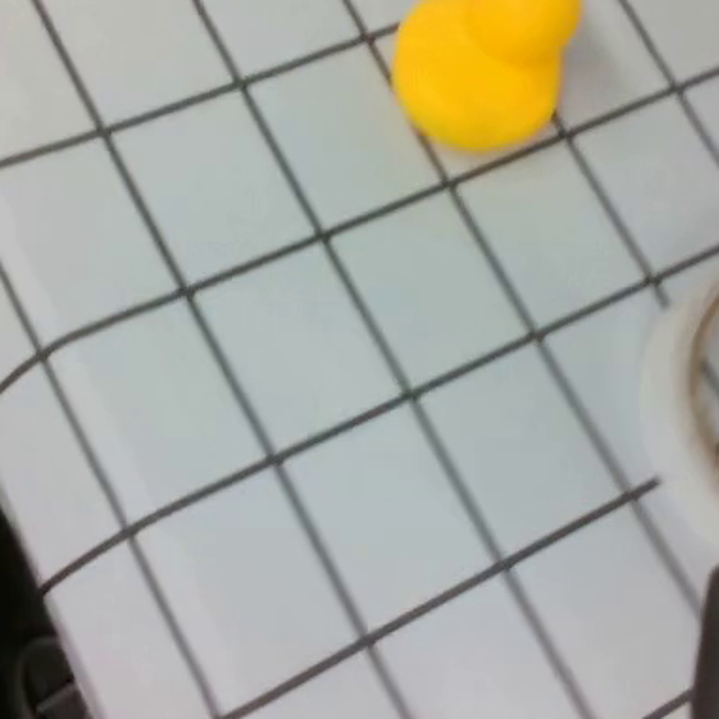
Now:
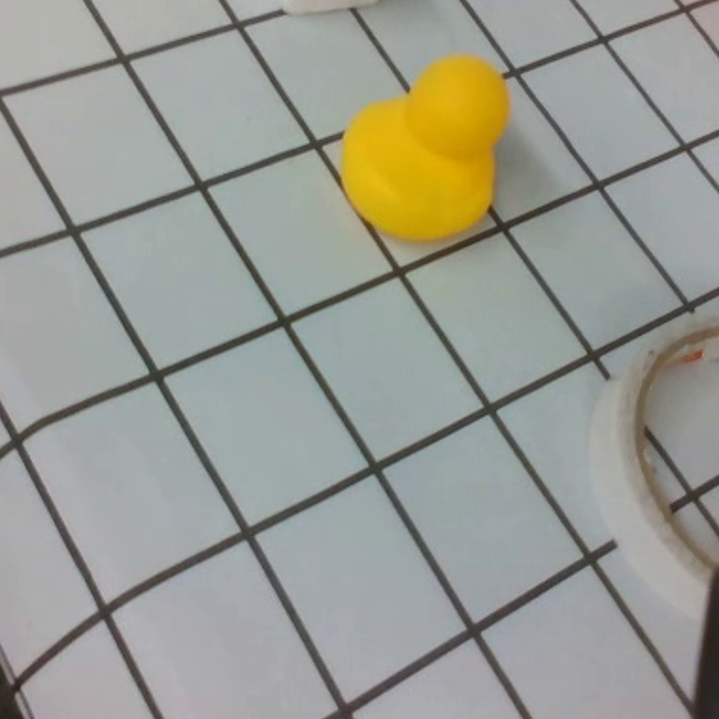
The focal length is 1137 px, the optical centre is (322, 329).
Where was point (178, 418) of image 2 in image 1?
[207, 339]
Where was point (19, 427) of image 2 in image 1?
[45, 341]
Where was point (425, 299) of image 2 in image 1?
[474, 214]
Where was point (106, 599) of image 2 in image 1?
[130, 520]
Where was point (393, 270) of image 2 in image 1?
[442, 182]
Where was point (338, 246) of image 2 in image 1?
[385, 154]
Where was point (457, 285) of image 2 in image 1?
[510, 200]
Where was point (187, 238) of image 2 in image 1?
[224, 143]
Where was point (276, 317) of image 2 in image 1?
[314, 232]
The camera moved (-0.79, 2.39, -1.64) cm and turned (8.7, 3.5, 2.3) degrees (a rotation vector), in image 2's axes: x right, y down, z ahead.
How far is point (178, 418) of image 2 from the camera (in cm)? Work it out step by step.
In image 1: (207, 339)
Lens distortion: small
Corrected for the turn = (207, 339) rotated by (-8.7, -3.5, -2.3) degrees = (138, 520)
Disparity in y = 520 − 418 = 102 px
Pixels from centre = 520 − 329 = 191 px
Depth = (focal length × move down − pixels from centre × move ahead) / disparity = (1137 × 2.39 − 191 × (-1.64)) / 102 = (2717.43 − (-313.24)) / 102 = 3030.67 / 102 = 29.7 cm
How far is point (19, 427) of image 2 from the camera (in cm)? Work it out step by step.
In image 1: (45, 341)
Lens distortion: small
Corrected for the turn = (45, 341) rotated by (-8.7, -3.5, -2.3) degrees = (-30, 530)
Disparity in y = 530 − 427 = 103 px
Pixels from centre = 530 − 329 = 201 px
Depth = (focal length × move down − pixels from centre × move ahead) / disparity = (1137 × 2.39 − 201 × (-1.64)) / 103 = (2717.43 − (-329.64)) / 103 = 3047.07 / 103 = 29.6 cm
